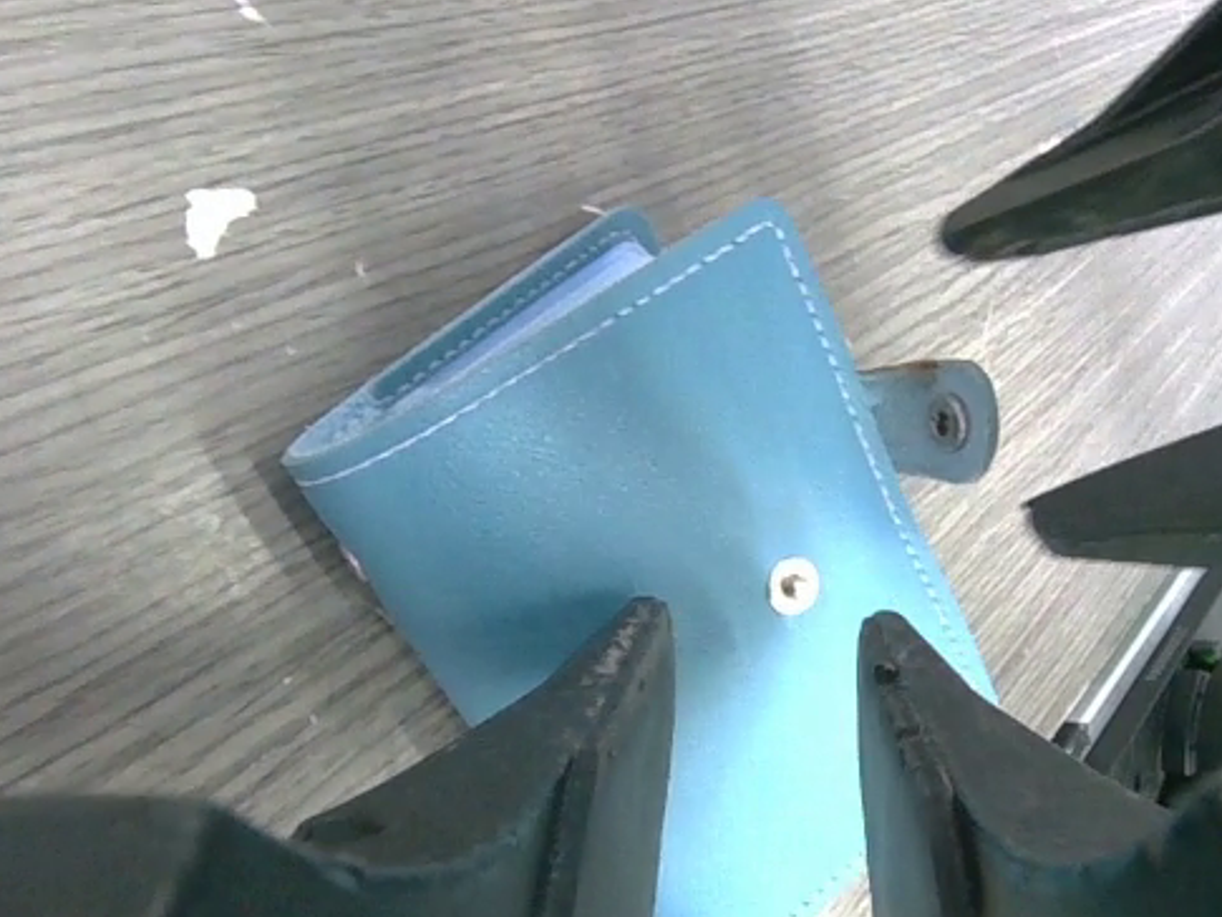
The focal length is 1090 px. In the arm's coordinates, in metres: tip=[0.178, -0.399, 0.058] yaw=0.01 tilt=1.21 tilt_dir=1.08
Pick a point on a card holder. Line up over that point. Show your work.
Card holder: pixel (618, 444)
Spot straight below the gripper: (711, 630)
Error right in the picture ~ -0.018 m
Error up in the picture ~ 0.024 m
Picture right, in the arm's axes = (cos(yaw), sin(yaw)) = (cos(0.01), sin(0.01)) = (1.000, 0.010)
Picture up, in the arm's axes = (-sin(yaw), cos(yaw)) = (-0.010, 1.000)
Move = error right * picture right + error up * picture up = -0.018 * (1.000, 0.010) + 0.024 * (-0.010, 1.000) = (-0.018, 0.024) m
New position = tip + move = (0.178, -0.399) + (-0.018, 0.024) = (0.160, -0.375) m
Length of the move = sqrt((-0.018)**2 + 0.024**2) = 0.030 m
Lined up already (within 0.02 m)? 0.030 >= 0.02, so no
